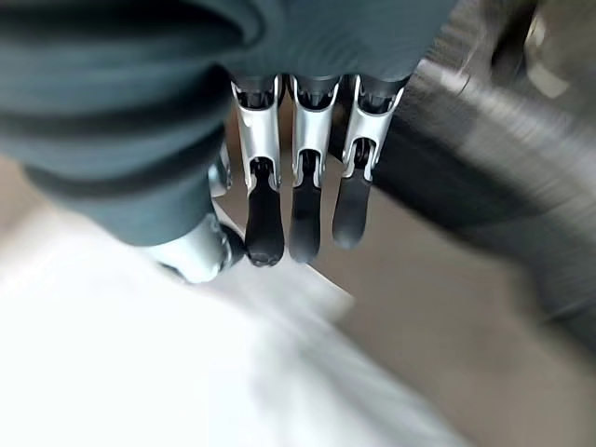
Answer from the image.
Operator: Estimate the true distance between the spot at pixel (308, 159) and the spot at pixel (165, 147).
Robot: approx 8.8 centimeters
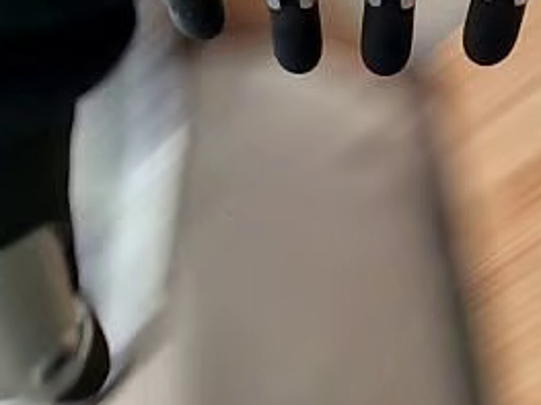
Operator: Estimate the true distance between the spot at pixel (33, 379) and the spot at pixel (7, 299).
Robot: approx 3.1 centimeters
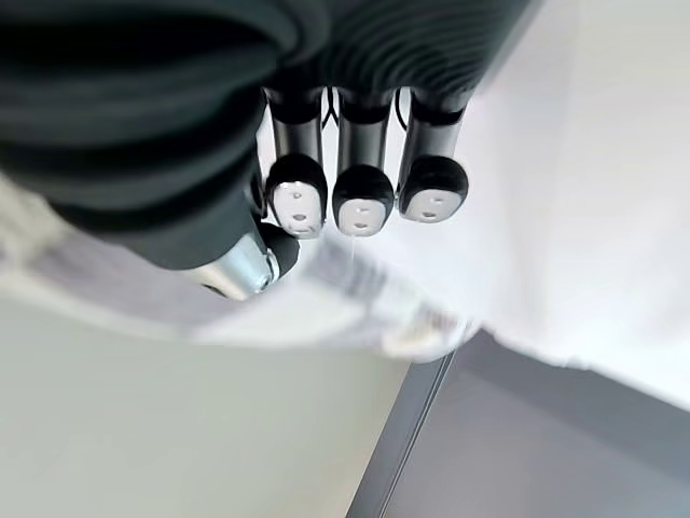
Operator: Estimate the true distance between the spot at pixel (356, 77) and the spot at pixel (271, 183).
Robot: approx 4.1 centimeters
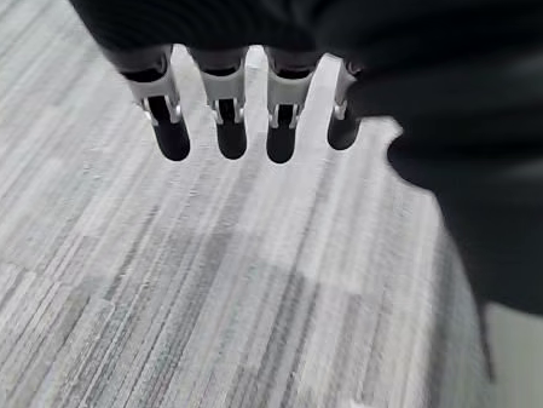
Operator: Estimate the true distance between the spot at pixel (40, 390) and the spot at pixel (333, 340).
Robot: approx 36.6 centimeters
